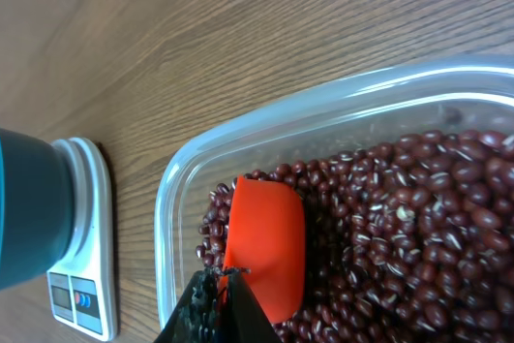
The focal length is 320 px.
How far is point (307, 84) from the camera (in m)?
0.184
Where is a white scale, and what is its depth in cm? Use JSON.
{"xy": [79, 276], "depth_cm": 33.9}
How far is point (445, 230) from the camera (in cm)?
10.4
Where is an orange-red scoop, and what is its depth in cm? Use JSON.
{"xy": [264, 250], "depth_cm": 11.8}
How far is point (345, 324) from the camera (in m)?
0.130
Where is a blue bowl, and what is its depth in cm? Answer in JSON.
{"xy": [21, 188], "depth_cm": 26.7}
